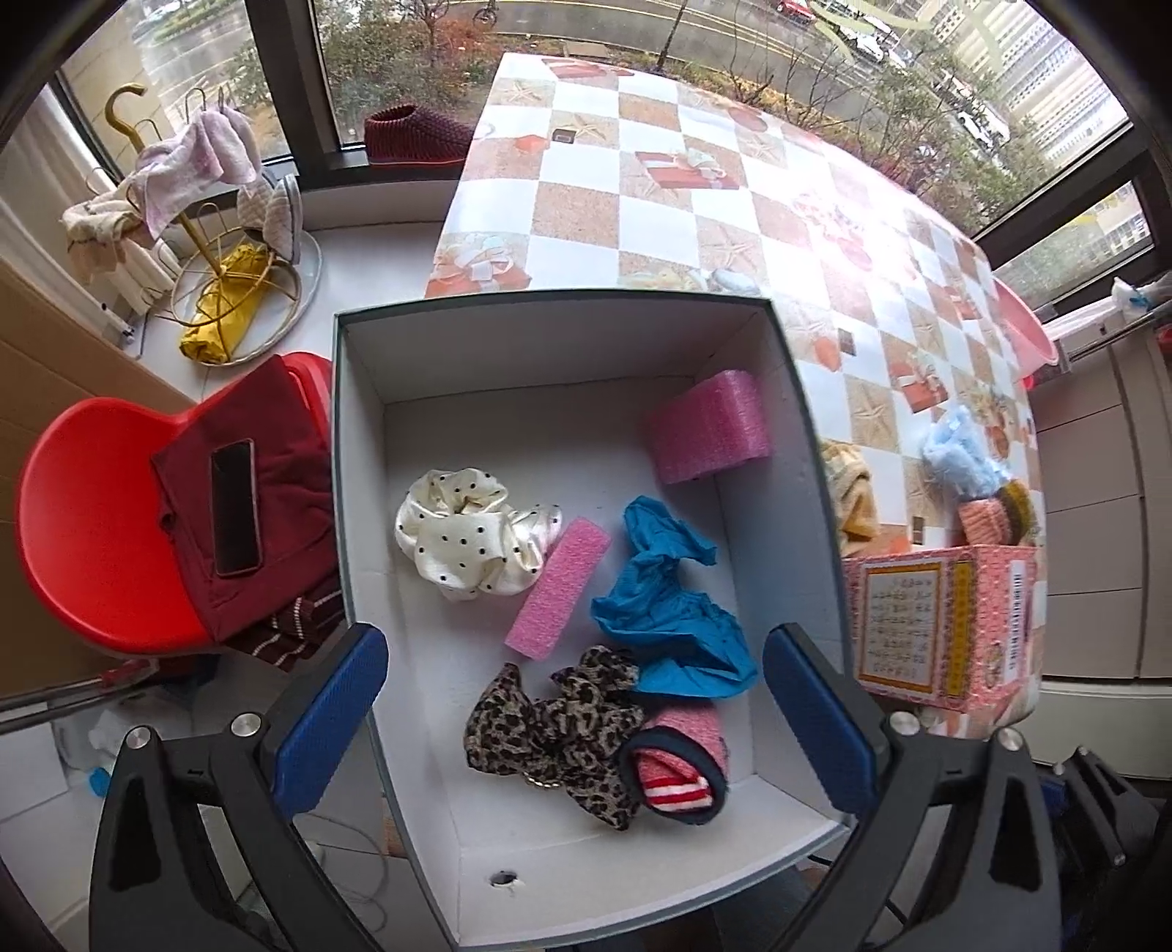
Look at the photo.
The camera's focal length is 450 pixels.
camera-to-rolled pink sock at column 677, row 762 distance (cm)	19
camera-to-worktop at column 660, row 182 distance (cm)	32
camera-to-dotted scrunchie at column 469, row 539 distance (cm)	19
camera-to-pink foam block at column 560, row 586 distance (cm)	20
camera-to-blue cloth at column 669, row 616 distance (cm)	24
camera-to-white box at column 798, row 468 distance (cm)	20
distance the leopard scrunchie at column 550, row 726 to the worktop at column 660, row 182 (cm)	41
